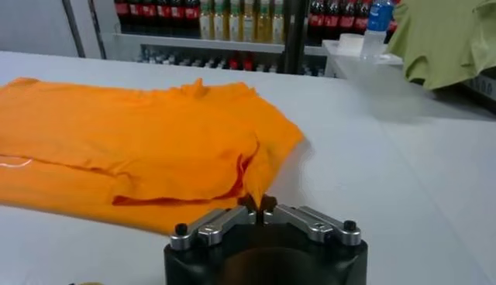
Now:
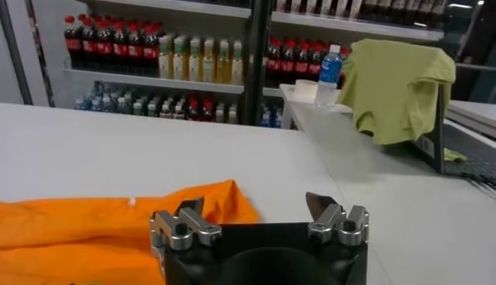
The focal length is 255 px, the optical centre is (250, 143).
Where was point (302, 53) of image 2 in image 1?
[348, 6]
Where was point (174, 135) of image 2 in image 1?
[219, 81]
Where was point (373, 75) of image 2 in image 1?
[430, 15]
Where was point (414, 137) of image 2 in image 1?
[474, 74]
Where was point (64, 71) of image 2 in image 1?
[115, 36]
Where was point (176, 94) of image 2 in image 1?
[217, 56]
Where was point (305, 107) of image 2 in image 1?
[350, 60]
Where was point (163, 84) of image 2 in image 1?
[204, 45]
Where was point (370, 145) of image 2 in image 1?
[420, 93]
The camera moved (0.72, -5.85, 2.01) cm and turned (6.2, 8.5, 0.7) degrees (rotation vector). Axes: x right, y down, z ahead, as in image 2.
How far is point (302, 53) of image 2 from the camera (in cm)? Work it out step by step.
In image 1: (348, 6)
Lens distortion: small
Without the rotation = (348, 6) rotated by (-6.2, -8.5, -0.7) degrees = (302, 44)
Shift in y = 44 - 53 = -9 px, too small to triangulate
Estimated depth ≈ 127.9 cm
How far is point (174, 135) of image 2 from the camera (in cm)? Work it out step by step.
In image 1: (219, 81)
Lens distortion: small
Without the rotation = (219, 81) rotated by (-6.2, -8.5, -0.7) degrees = (180, 109)
Shift in y = 109 - 135 = -26 px
Pixels from centre = 109 - 143 = -34 px
Depth = (focal length × move down - pixels from centre × move ahead) / shift = (255 × (-5.85) - (-34) × 2.01) / (-26) = (-1491.75 - (-68.34)) / (-26) = -1423.41 / (-26) = 54.7 cm
